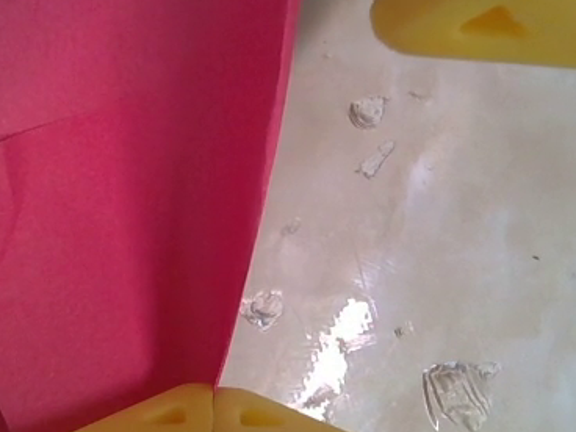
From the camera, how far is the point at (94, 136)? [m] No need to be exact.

0.10

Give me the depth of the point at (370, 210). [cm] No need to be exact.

12

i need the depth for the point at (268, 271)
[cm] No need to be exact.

11

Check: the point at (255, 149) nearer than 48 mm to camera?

nope

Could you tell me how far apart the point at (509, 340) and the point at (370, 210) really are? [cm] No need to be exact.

4

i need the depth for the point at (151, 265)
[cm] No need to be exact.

10

